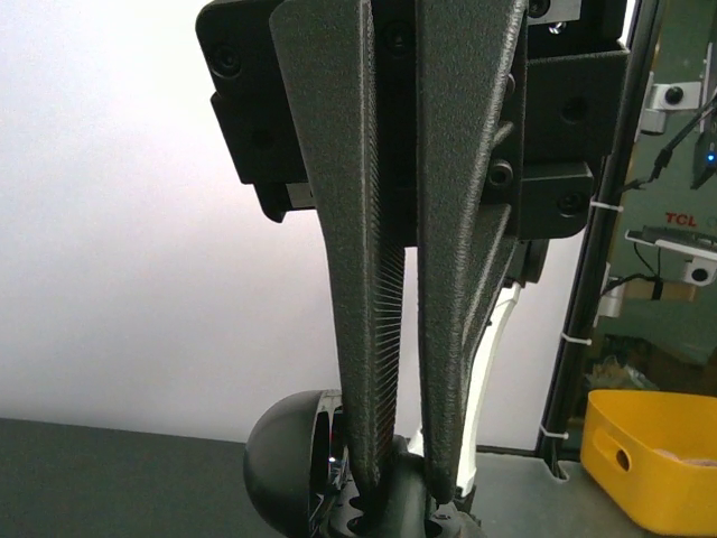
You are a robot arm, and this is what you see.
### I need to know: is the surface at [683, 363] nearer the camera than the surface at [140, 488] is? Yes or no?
no

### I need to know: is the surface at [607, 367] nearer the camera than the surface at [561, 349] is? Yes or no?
no

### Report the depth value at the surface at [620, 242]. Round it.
28 inches

